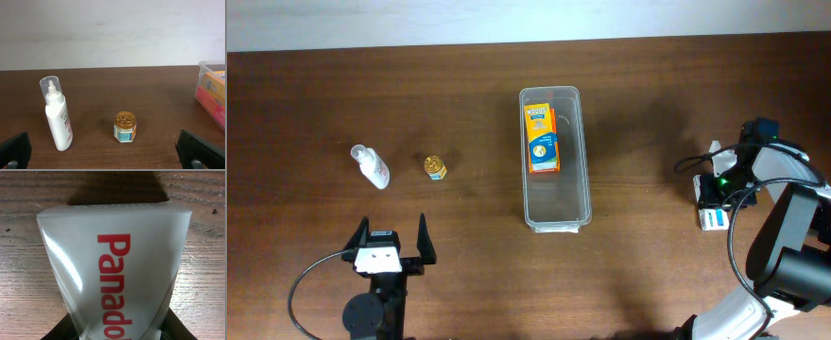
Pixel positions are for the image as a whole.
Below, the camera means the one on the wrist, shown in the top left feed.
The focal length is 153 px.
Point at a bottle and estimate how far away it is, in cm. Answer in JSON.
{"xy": [59, 119], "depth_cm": 24.6}
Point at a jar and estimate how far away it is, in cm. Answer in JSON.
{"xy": [124, 127], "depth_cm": 27.8}
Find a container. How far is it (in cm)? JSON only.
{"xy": [222, 63], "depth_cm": 37.9}
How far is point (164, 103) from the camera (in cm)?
40.8
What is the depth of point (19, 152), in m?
0.082
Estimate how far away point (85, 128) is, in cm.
33.8
